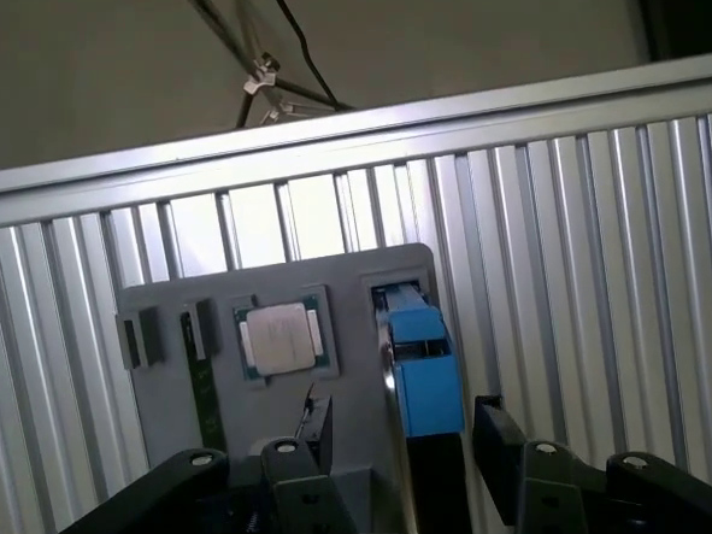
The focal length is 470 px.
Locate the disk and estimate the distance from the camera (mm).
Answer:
(417, 361), 156 mm

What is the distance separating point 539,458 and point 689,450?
0.302 m

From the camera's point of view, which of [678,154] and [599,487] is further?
[678,154]

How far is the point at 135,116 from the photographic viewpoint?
1089mm

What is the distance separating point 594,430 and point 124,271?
1.096 ft

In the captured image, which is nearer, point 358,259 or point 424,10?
point 358,259

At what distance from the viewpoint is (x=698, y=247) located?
0.305 metres

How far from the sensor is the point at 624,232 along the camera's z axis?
30.8 cm

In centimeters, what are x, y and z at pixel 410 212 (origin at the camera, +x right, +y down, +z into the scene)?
(3.6, -3.6, 30.9)

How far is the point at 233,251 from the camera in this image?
0.316 metres

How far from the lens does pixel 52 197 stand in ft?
1.034

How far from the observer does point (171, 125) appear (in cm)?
108.5

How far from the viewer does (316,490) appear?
82 mm

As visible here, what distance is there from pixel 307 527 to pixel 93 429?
1.027 feet

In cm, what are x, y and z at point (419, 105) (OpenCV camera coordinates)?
(4.1, -10.5, 30.3)

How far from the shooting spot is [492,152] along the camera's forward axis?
30.7 cm

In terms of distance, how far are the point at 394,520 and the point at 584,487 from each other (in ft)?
0.836

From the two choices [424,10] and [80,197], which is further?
[424,10]
